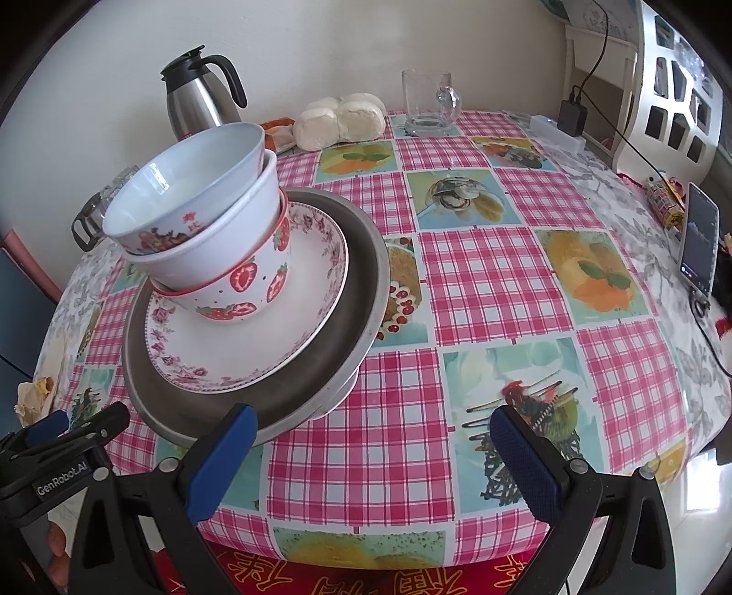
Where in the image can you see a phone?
(698, 247)

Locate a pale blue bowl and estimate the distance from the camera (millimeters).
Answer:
[192, 183], 151 millimeters

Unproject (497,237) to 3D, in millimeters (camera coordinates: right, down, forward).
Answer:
(126, -85, 250)

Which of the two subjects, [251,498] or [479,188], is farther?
[479,188]

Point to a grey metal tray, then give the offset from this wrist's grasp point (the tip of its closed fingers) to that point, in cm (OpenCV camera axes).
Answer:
(362, 293), offset (-0.7, -5.5, 4.6)

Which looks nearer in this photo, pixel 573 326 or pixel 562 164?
pixel 573 326

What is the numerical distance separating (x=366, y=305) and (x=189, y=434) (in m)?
0.137

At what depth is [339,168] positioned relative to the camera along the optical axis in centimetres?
35.2

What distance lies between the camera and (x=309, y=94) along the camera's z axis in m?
0.460

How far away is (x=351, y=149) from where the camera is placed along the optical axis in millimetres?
378

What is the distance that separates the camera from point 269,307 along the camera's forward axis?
20.5 centimetres

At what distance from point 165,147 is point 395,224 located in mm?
701

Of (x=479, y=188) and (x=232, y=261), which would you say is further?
(x=479, y=188)

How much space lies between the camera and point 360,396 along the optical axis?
0.632ft

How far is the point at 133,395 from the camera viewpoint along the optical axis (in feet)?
0.477

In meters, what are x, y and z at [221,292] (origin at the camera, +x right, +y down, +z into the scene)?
(-0.087, -0.018, 0.146)

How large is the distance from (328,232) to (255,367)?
4.53 inches

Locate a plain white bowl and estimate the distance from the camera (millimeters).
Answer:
(229, 238), 125 millimeters

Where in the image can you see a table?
(481, 284)

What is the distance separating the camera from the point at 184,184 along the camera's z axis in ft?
0.491

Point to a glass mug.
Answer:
(428, 105)

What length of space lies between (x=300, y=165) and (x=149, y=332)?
327 mm

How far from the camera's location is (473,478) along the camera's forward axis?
5.94 inches
